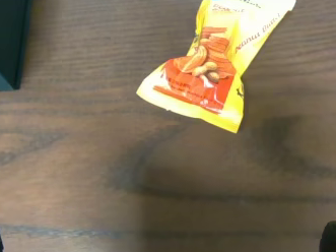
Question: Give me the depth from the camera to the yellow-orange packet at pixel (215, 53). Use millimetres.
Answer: Close to 201 millimetres.

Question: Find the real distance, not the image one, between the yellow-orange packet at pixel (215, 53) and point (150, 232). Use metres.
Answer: Around 0.114 metres.

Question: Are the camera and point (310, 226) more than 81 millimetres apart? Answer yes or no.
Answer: yes

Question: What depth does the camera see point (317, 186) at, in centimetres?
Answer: About 20.4 centimetres.

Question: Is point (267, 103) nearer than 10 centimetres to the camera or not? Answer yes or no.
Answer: no

